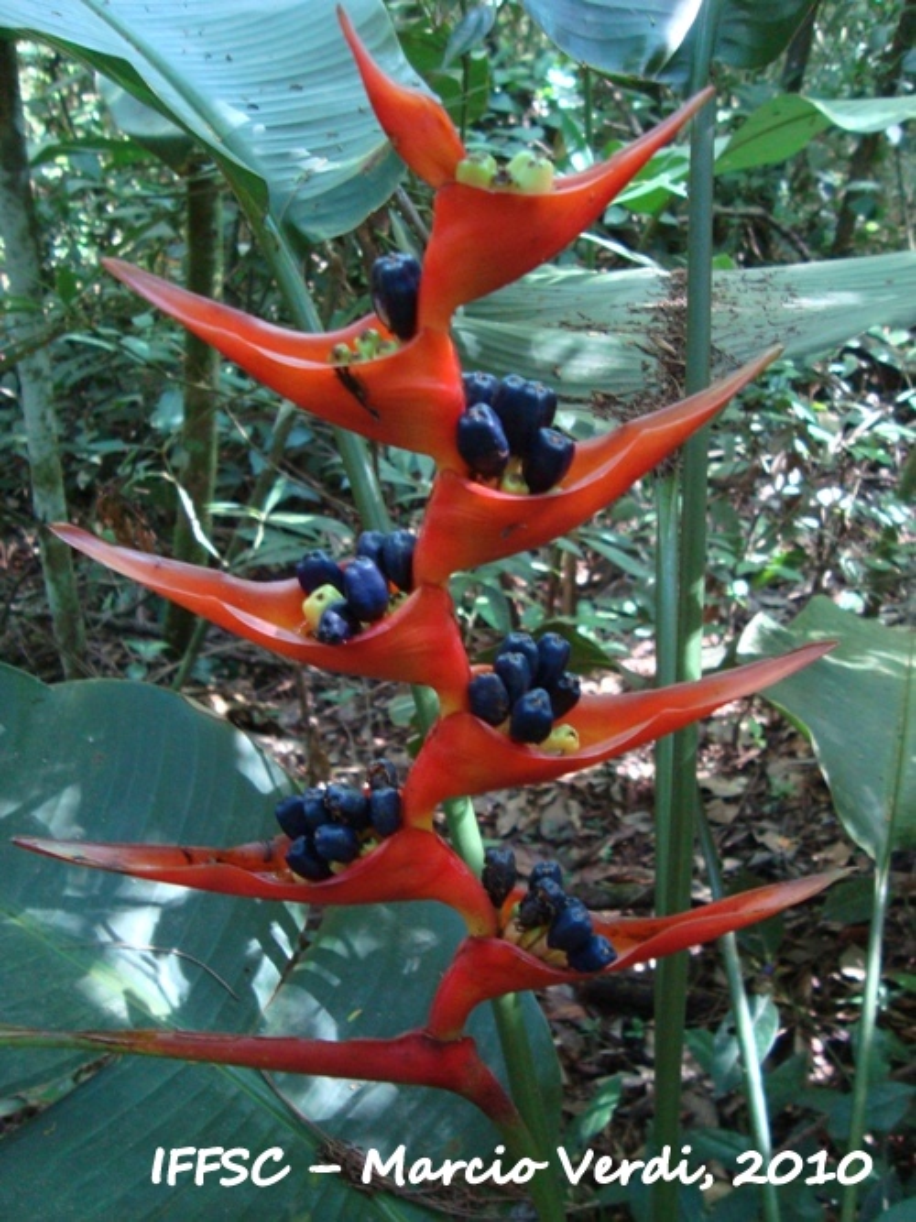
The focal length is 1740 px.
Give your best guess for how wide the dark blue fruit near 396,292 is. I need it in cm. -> 0.8 centimeters.
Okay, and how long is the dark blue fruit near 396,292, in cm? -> 1.4 centimeters.
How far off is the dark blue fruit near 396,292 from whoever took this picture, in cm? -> 28.5 centimeters.
